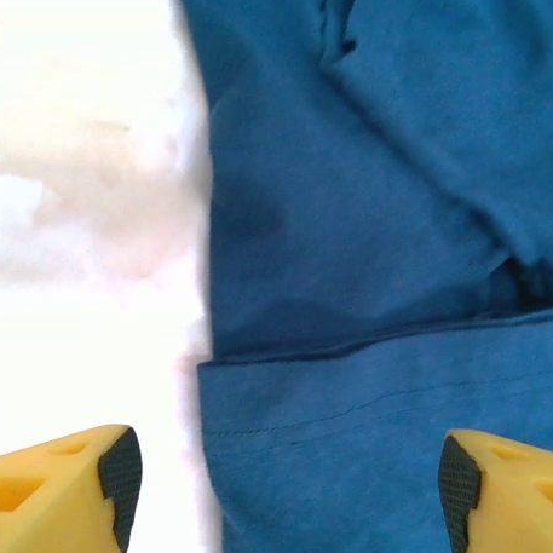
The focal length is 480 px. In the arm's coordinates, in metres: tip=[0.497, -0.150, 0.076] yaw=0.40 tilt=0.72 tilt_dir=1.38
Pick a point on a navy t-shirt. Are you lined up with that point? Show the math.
Navy t-shirt: pixel (415, 225)
Where the gripper would land if lowered vertically: (212, 412)
Offset right in the picture: about 0.072 m
Offset up in the picture: about 0.063 m
Picture right, in the arm's axes = (cos(yaw), sin(yaw)) = (cos(0.40), sin(0.40)) = (0.921, 0.389)
Picture up, in the arm's axes = (-sin(yaw), cos(yaw)) = (-0.389, 0.921)
Move = offset right * picture right + offset up * picture up = 0.072 * (0.921, 0.389) + 0.063 * (-0.389, 0.921) = (0.042, 0.086) m
New position = tip + move = (0.497, -0.150) + (0.042, 0.086) = (0.539, -0.064) m
Length of the move = sqrt(0.042^2 + 0.086^2) = 0.096 m
Lined up (within 0.02 m)? 0.096 >= 0.02, so no
